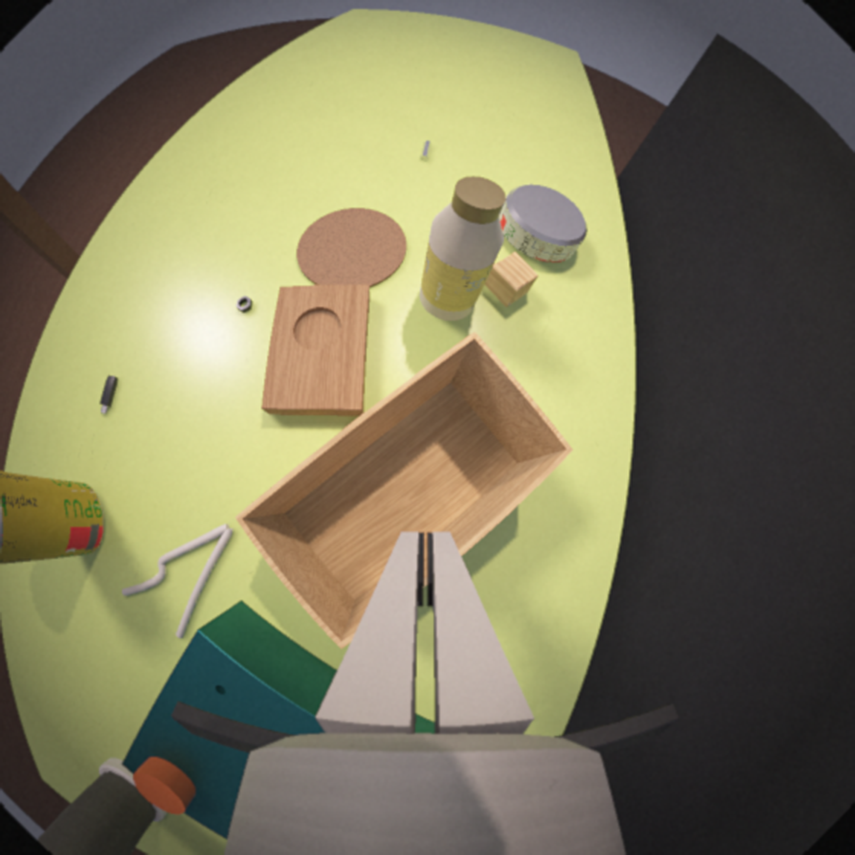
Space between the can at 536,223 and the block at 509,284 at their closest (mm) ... 28mm
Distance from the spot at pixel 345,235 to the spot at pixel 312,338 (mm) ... 112mm
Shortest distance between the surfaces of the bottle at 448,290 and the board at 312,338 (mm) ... 41mm
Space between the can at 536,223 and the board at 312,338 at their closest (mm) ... 144mm
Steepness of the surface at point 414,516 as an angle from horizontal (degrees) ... 0 deg
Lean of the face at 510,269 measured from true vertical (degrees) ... 89 deg
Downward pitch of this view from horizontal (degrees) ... 77 deg
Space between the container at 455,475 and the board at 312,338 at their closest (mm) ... 17mm
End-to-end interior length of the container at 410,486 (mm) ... 155mm
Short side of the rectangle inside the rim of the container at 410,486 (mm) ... 79mm
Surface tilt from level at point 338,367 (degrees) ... 0 deg
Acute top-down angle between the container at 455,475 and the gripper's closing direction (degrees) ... 40 deg
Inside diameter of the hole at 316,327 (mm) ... 36mm
